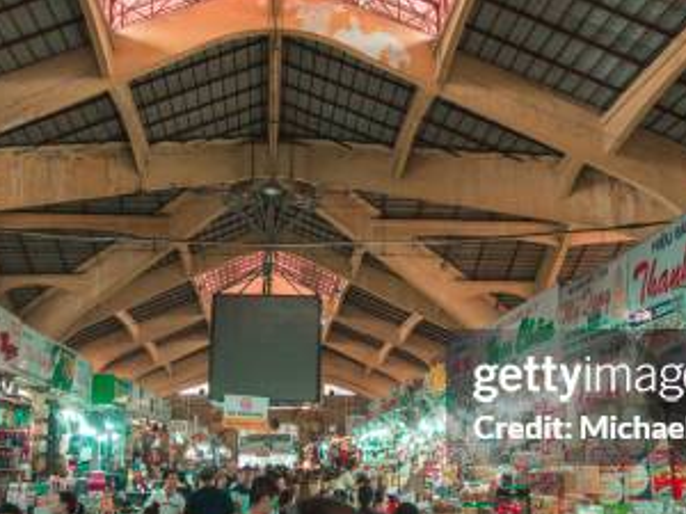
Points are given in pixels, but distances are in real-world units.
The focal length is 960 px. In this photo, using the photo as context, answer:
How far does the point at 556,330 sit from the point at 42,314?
44.5 ft

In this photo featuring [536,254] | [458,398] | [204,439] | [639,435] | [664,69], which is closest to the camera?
[639,435]

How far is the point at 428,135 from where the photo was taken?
14548mm

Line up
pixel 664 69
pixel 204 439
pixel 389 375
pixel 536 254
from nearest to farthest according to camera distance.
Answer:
pixel 664 69, pixel 536 254, pixel 389 375, pixel 204 439

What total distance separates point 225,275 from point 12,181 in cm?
1219

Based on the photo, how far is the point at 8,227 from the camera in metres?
15.8

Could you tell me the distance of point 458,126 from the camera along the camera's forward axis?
14.0m

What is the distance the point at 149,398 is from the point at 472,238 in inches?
631

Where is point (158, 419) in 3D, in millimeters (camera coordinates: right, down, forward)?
(-5915, 5207, 30639)

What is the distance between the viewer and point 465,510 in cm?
942

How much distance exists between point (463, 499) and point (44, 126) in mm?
7937

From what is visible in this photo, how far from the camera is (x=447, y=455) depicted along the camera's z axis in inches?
649

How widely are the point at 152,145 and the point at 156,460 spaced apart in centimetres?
1735

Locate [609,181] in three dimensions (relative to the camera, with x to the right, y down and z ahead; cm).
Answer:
(393, -112, 1422)

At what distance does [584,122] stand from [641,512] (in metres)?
6.43

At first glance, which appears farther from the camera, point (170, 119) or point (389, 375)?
point (389, 375)

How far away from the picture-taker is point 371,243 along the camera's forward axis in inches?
698

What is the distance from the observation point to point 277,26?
12.5m

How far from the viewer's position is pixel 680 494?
7.71m

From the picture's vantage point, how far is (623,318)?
7792mm

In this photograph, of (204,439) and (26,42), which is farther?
(204,439)

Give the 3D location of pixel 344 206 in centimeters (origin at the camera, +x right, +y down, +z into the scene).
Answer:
(2, -94, 1777)

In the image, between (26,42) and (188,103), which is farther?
(188,103)
